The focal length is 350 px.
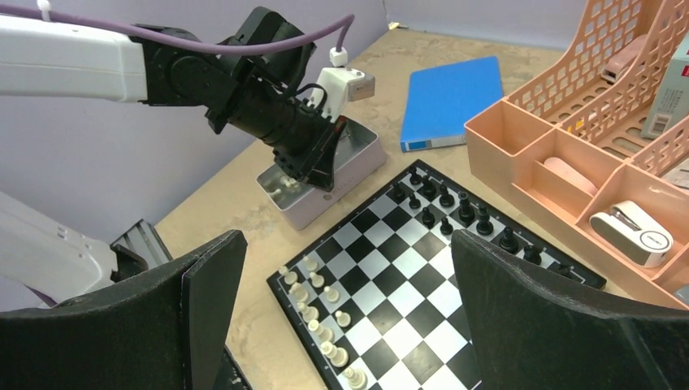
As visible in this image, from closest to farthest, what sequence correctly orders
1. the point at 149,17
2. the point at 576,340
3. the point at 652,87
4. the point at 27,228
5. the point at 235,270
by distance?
the point at 576,340 < the point at 235,270 < the point at 27,228 < the point at 652,87 < the point at 149,17

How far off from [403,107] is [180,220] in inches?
18.38

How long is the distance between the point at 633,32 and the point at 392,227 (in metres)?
0.435

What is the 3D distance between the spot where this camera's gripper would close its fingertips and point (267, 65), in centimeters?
25.9

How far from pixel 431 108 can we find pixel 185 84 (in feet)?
1.326

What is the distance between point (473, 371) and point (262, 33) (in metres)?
0.379

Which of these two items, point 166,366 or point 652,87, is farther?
point 652,87

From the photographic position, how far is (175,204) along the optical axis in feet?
2.397

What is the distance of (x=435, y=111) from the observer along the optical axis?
23.08 inches

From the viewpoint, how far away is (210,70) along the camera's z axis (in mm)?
312

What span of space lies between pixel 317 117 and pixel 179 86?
16.0 cm

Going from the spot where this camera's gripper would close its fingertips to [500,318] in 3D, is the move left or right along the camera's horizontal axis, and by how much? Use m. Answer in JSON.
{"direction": "right", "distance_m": 0.045}

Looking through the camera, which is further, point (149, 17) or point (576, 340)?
point (149, 17)

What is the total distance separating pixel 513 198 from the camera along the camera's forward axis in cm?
43.3

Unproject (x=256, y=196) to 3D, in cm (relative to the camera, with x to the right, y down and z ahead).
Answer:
(-16.9, -0.8, 63.0)

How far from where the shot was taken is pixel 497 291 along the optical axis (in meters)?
0.103

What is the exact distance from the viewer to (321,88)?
426 mm

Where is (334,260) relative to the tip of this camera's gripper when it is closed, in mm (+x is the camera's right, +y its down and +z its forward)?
(-21, 63, 317)

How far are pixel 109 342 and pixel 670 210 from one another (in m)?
0.419

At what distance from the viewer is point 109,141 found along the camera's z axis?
608mm

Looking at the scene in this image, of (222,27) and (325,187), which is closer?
(325,187)

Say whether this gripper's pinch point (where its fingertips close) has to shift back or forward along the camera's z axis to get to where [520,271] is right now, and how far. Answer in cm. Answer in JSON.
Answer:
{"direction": "back", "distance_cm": 5.5}

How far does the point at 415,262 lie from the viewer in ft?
1.389

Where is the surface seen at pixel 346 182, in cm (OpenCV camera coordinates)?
(-0.7, -2.8, 53.9)

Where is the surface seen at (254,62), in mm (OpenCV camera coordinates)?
(-93, -133, 339)

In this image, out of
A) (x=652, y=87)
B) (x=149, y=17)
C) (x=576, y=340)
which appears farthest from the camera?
(x=149, y=17)

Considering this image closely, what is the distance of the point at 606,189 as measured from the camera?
0.343 meters
